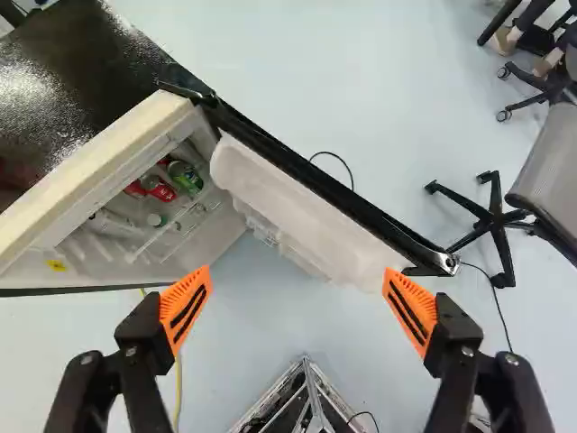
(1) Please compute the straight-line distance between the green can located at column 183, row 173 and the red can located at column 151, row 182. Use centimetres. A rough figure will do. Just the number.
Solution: 9
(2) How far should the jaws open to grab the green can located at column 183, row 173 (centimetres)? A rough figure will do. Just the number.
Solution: 7
